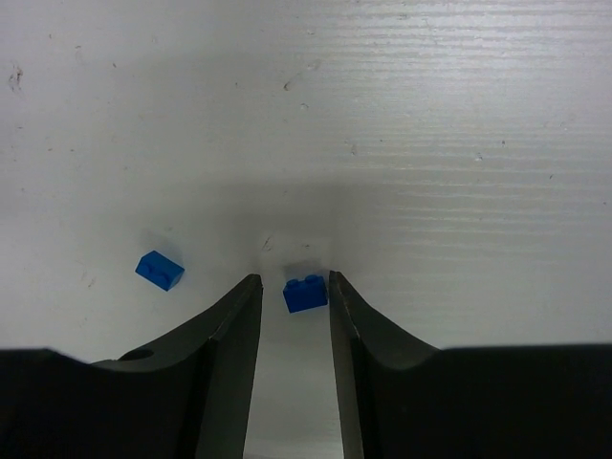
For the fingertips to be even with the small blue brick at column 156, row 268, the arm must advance 0.6 centimeters.
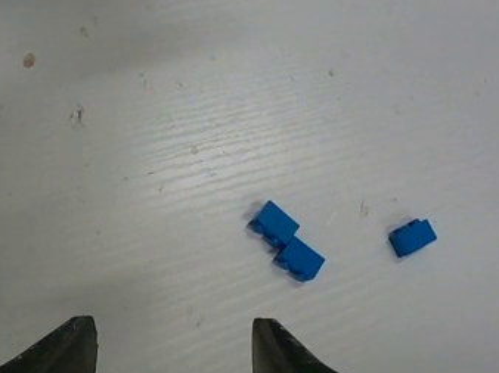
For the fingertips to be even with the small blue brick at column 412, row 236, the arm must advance 7.5 centimeters.
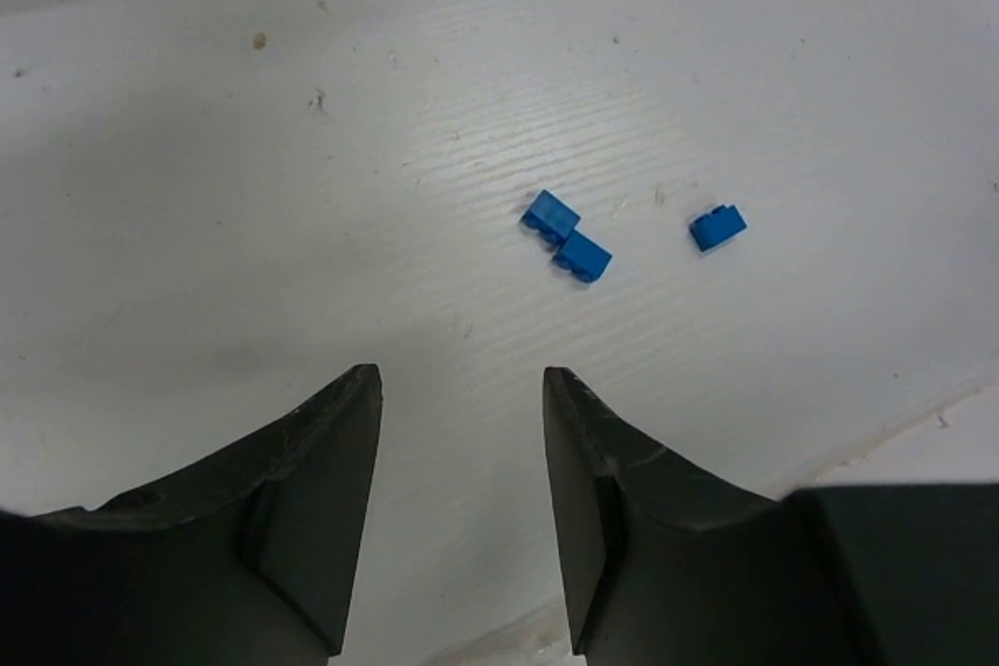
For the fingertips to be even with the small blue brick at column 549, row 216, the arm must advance 7.6 centimeters.
